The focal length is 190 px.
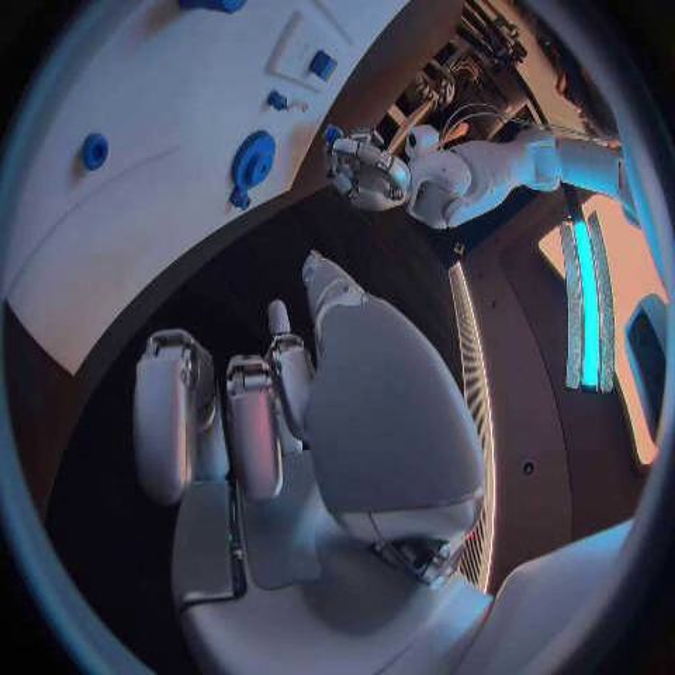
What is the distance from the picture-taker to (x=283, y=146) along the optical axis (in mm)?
212

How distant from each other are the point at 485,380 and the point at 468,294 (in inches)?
40.36

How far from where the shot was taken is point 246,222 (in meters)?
0.305

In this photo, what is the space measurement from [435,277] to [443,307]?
1.088ft

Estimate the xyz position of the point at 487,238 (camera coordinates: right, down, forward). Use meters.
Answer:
(2.166, -1.108, 1.984)

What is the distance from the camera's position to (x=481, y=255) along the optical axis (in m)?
2.013

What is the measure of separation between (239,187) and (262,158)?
39 mm

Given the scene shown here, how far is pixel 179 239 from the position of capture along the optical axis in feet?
0.516

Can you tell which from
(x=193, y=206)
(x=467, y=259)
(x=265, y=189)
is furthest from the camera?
(x=467, y=259)

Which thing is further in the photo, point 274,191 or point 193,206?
point 274,191

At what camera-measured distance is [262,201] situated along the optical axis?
278 millimetres

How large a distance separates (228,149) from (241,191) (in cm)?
5.4

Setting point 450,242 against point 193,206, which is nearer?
point 193,206

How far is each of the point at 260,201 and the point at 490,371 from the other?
205.0 centimetres

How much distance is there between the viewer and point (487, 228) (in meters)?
1.909

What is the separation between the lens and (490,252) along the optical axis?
1877 millimetres

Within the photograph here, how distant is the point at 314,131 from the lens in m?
0.242

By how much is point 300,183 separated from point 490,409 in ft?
6.251

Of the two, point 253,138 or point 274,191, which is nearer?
point 253,138

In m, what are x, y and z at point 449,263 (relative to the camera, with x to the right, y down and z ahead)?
(1.795, -0.905, 2.502)

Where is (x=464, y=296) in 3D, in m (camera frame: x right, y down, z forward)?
(1.715, -0.429, 2.081)

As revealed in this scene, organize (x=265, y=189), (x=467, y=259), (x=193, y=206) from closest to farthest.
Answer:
(x=193, y=206)
(x=265, y=189)
(x=467, y=259)

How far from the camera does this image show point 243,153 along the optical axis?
0.151 meters
